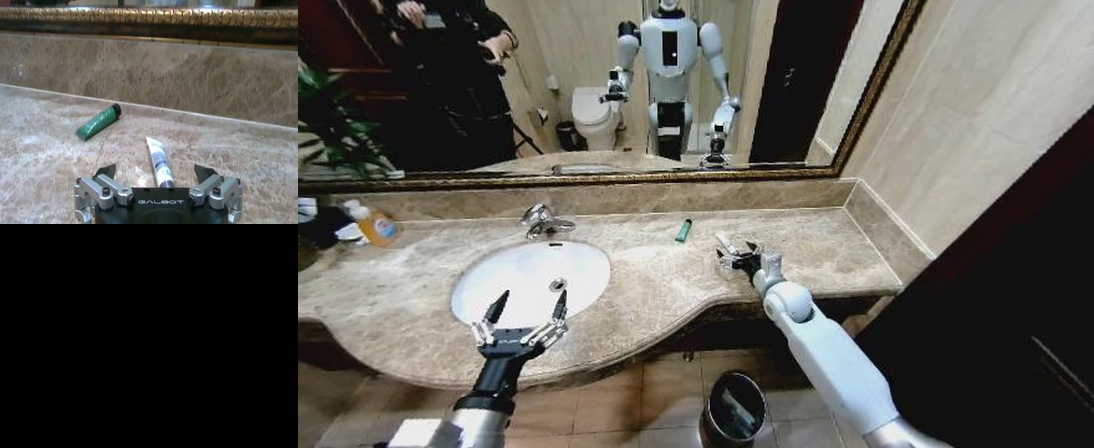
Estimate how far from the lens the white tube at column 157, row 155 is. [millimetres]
256 millimeters
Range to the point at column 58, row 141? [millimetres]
311 millimeters
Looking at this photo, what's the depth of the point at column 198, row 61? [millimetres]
371 millimeters
